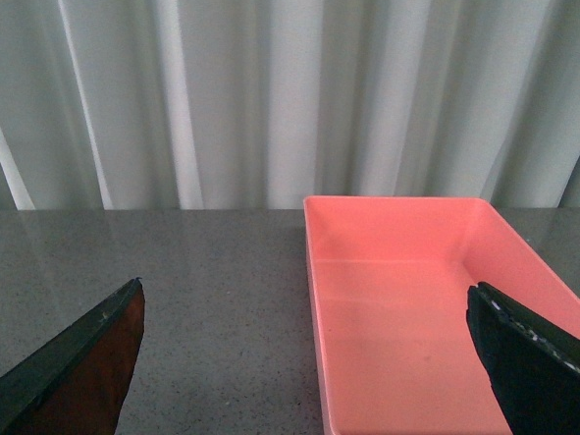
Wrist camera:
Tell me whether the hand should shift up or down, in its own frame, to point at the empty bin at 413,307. Move down.
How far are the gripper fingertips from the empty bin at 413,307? 448 mm from the fingertips.
